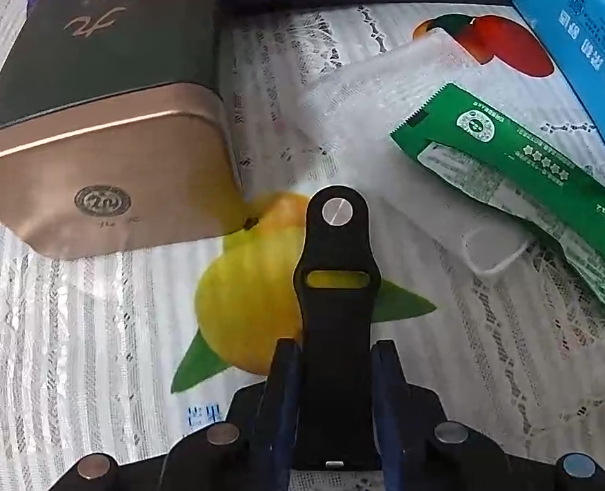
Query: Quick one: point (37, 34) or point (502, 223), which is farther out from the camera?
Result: point (502, 223)
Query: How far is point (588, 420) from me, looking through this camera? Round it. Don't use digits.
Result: eleven centimetres
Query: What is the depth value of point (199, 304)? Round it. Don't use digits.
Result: fourteen centimetres
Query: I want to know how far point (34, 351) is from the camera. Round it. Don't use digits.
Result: thirteen centimetres
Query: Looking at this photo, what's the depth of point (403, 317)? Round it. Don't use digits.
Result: thirteen centimetres
